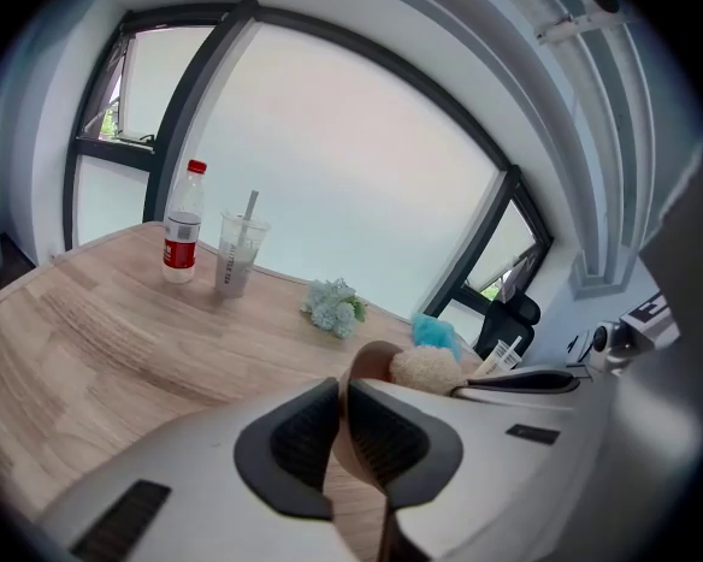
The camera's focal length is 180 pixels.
In camera coordinates, point (413, 296) has a depth of 45 inches.
A string stretched from point (377, 207) to point (497, 270) would measure 56 inches.
Point (409, 237) sits 37 inches from the camera.
From the lens, point (402, 256) is about 39 inches away.
